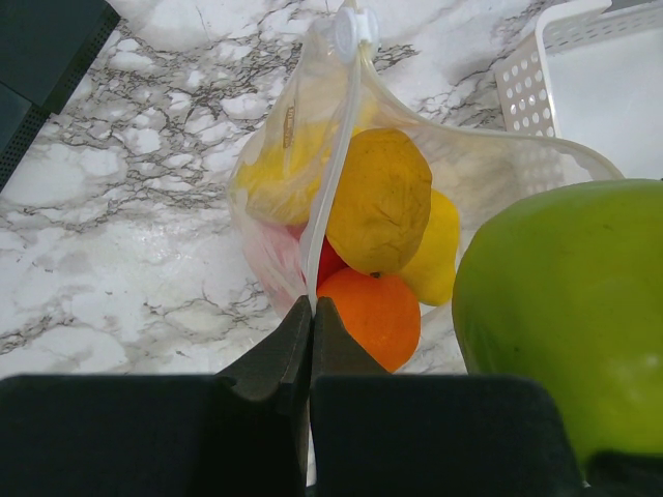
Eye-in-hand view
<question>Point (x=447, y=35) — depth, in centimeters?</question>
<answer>37.4</answer>
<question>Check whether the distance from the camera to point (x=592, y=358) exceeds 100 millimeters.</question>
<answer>Nope.</answer>
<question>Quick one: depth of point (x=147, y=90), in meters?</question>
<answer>0.351</answer>
